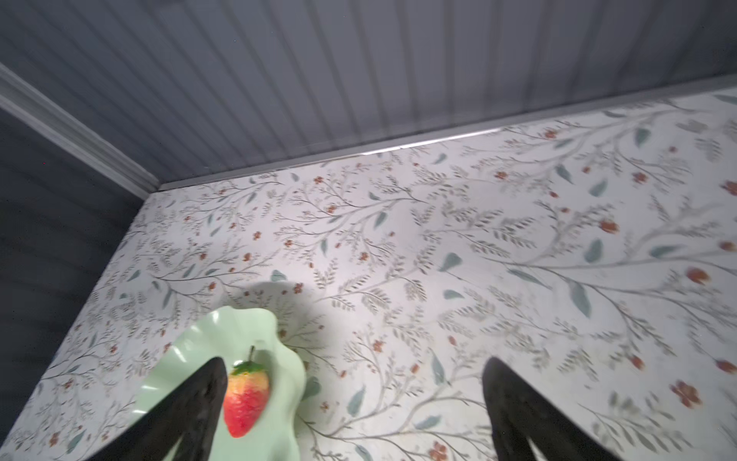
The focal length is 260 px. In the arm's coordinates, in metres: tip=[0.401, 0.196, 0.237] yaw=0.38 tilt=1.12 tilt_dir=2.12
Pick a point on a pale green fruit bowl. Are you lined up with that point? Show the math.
Pale green fruit bowl: pixel (228, 330)
Where the gripper would land if it went straight down: (423, 404)
Offset right in the picture ≈ -0.232 m
Offset up in the picture ≈ 0.078 m
Picture right, in the arm's axes = (cos(yaw), sin(yaw)) = (cos(0.38), sin(0.38)) = (0.929, 0.371)
Picture up, in the arm's axes = (-sin(yaw), cos(yaw)) = (-0.371, 0.929)
Move = offset right * picture right + offset up * picture up = -0.232 * (0.929, 0.371) + 0.078 * (-0.371, 0.929) = (-0.244, -0.014) m
Goal = tip + move = (0.401, 0.196) + (-0.244, -0.014) = (0.157, 0.182) m
Length of the move = sqrt((-0.244)^2 + (-0.014)^2) = 0.244 m
Lined up (within 0.02 m)? 0.244 >= 0.02, so no
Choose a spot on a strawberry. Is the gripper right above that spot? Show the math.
Strawberry: pixel (247, 394)
Where the gripper would land if it went straight down: (423, 404)
Offset right in the picture ≈ -0.187 m
Offset up in the picture ≈ 0.010 m
Picture right, in the arm's axes = (cos(yaw), sin(yaw)) = (cos(0.38), sin(0.38)) = (0.929, 0.371)
Picture up, in the arm's axes = (-sin(yaw), cos(yaw)) = (-0.371, 0.929)
Move = offset right * picture right + offset up * picture up = -0.187 * (0.929, 0.371) + 0.010 * (-0.371, 0.929) = (-0.177, -0.060) m
Goal = tip + move = (0.401, 0.196) + (-0.177, -0.060) = (0.224, 0.136) m
Length of the move = sqrt((-0.177)^2 + (-0.060)^2) = 0.187 m
Lined up (within 0.02 m)? 0.187 >= 0.02, so no
